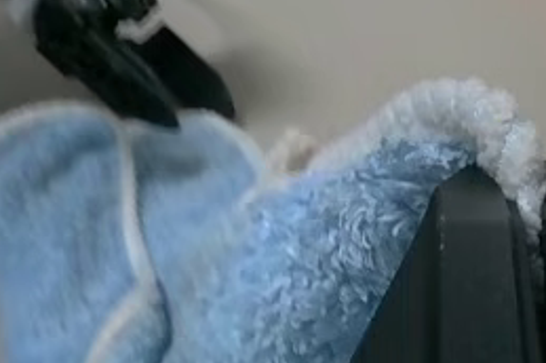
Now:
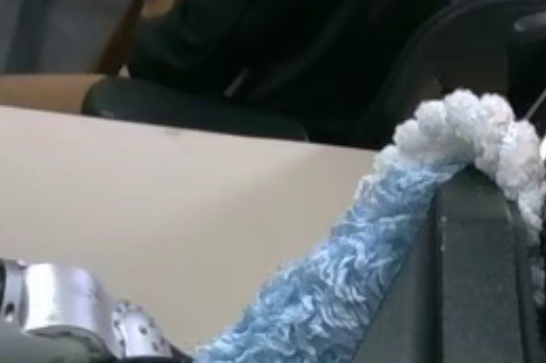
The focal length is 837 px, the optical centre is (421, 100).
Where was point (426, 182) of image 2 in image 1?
on the gripper
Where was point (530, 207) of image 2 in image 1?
on the gripper
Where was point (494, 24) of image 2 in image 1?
out of view
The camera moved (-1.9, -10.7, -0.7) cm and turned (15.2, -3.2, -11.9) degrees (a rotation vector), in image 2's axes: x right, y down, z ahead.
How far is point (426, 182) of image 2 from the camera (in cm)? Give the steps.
Same point in image 1: it moves with the camera, so can't triangulate
Estimated depth ≈ 9.6 cm
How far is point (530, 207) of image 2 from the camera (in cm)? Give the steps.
Same point in image 1: it moves with the camera, so can't triangulate
Estimated depth ≈ 8.5 cm
